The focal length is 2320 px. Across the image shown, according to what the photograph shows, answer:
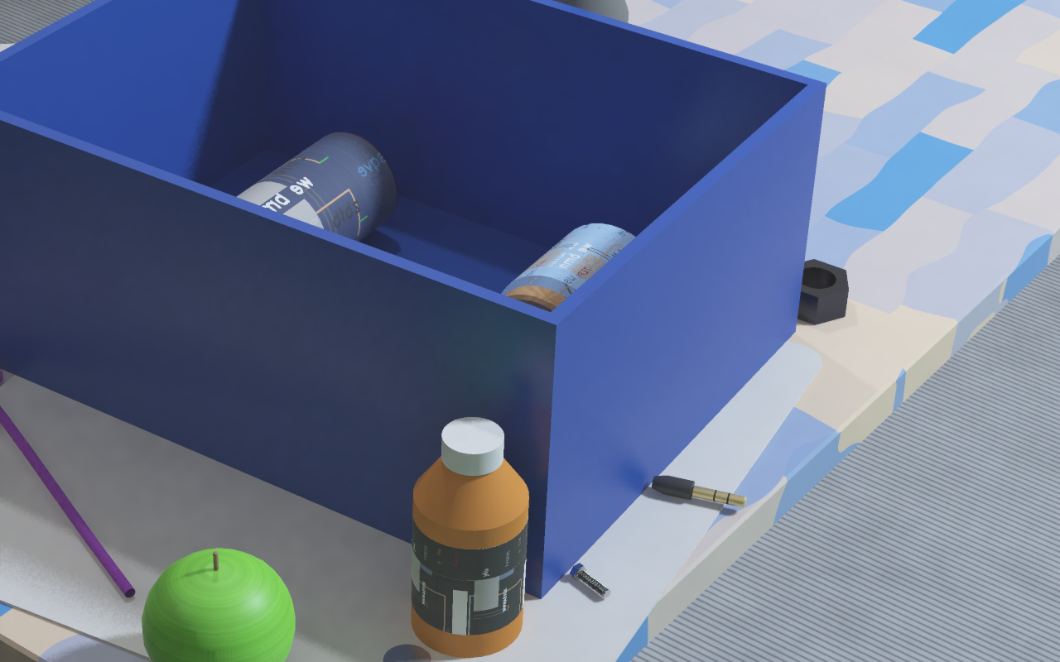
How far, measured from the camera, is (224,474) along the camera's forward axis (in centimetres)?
127.2

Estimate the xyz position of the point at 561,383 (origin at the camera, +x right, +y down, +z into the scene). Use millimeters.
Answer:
(15, 26, 1129)

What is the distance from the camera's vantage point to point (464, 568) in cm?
112.4

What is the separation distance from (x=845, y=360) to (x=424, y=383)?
12.99 inches

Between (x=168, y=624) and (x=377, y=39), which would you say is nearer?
(x=168, y=624)

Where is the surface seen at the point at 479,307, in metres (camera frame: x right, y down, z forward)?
(-0.025, -0.011, 1.122)

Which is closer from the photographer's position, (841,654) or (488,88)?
(488,88)

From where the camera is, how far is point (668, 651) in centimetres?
248.9

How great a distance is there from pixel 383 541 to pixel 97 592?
0.152 metres

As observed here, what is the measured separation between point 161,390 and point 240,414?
0.055 meters

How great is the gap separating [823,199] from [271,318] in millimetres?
483

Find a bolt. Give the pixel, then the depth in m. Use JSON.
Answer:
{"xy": [591, 582], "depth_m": 1.200}

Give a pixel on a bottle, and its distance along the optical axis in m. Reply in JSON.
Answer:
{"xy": [469, 544], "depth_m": 1.117}

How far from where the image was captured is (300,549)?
1221 mm

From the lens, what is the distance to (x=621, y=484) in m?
1.242

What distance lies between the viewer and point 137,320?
4.139ft

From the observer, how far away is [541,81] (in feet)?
4.644

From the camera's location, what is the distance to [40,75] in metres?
1.334

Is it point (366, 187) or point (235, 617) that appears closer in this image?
point (235, 617)
